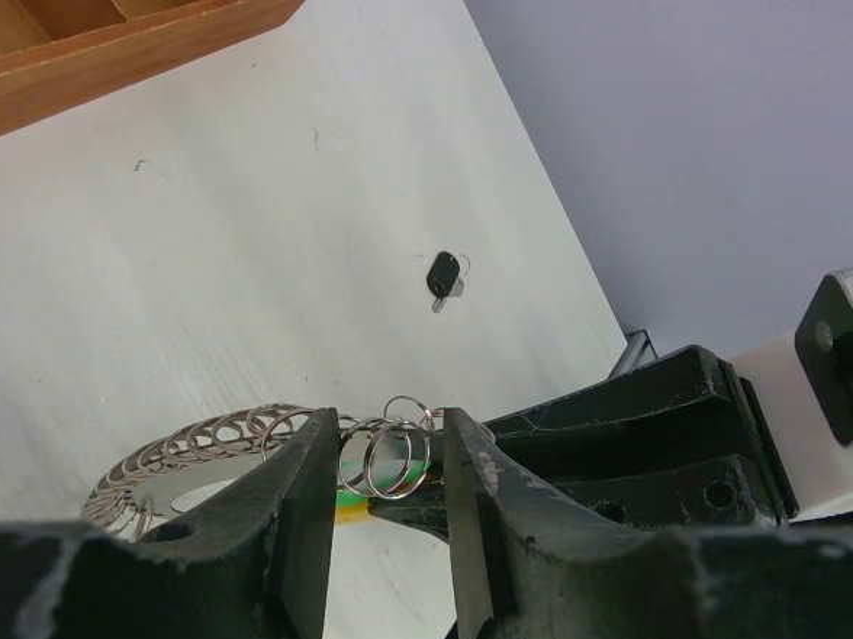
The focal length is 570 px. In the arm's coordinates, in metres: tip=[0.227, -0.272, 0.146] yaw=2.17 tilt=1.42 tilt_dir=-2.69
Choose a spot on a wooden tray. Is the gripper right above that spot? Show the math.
Wooden tray: at (9, 64)
Spot straight below the gripper: (160, 502)
Offset right in the image: about -0.103 m
Offset up in the image: about 0.127 m
Image right, in the arm's axes = (cos(yaw), sin(yaw)) = (cos(2.17), sin(2.17)) = (-0.564, 0.826)
Image up, in the arm's axes = (-sin(yaw), cos(yaw)) = (-0.826, -0.564)
Move = offset right * image right + offset up * image up = -0.103 * (-0.564, 0.826) + 0.127 * (-0.826, -0.564) = (-0.047, -0.157) m
Goal = tip + move = (0.227, -0.272) + (-0.047, -0.157) = (0.180, -0.429) m
Length of the move = sqrt((-0.047)^2 + (-0.157)^2) = 0.164 m
Lined up (within 0.02 m)? 0.164 >= 0.02, so no
